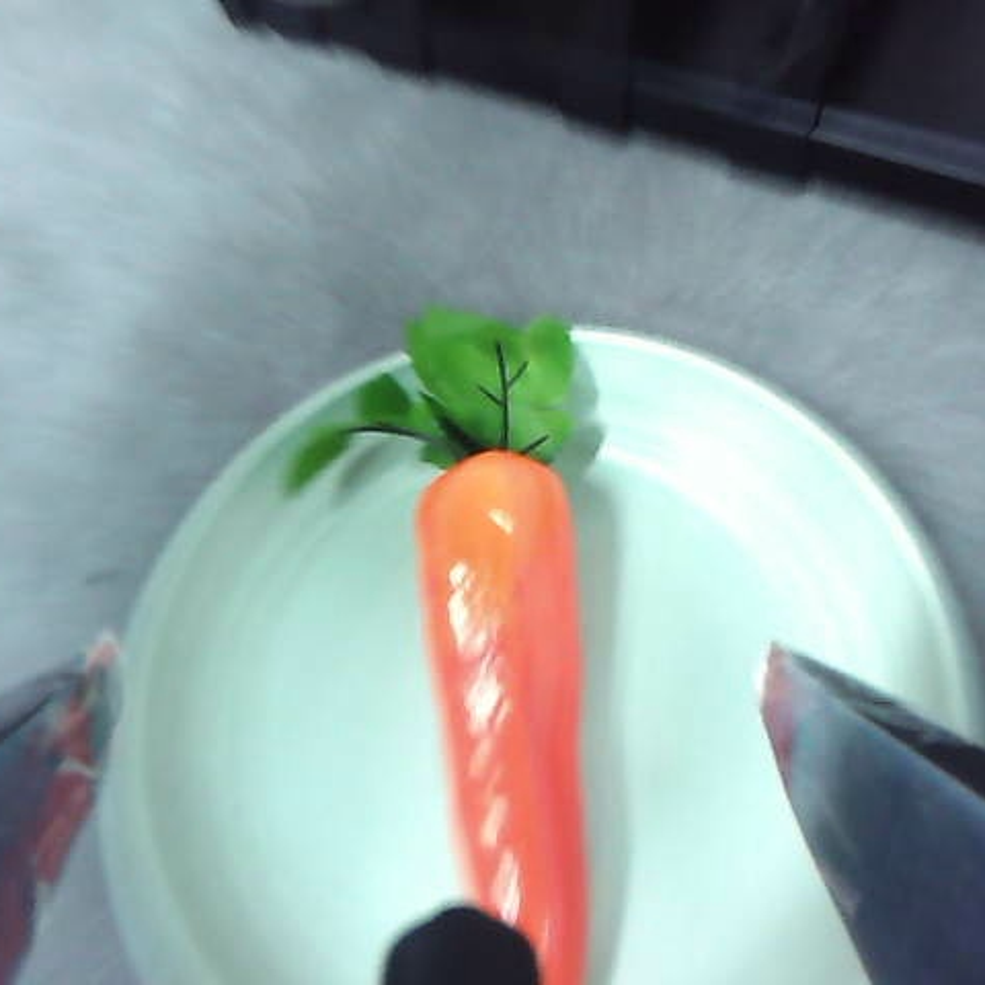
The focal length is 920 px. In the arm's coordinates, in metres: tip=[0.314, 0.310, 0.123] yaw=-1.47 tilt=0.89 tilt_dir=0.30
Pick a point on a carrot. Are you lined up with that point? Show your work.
Carrot: pixel (503, 657)
Where the gripper would land, going straight down: (531, 780)
Gap right in the picture ≈ -0.004 m
Gap up in the picture ≈ 0.024 m
Picture right, in the arm's axes = (cos(yaw), sin(yaw)) = (cos(-1.47), sin(-1.47)) = (0.101, -0.995)
Picture up, in the arm's axes = (-sin(yaw), cos(yaw)) = (0.995, 0.101)
Move = gap right × picture right + gap up × picture up = -0.004 × (0.101, -0.995) + 0.024 × (0.995, 0.101) = (0.023, 0.006) m
Target = tip + move = (0.314, 0.310) + (0.023, 0.006) = (0.337, 0.316) m
Distance to move = √(0.023² + 0.006²) = 0.024 m
Lined up (within 0.02 m)? 0.024 ≥ 0.02, so no
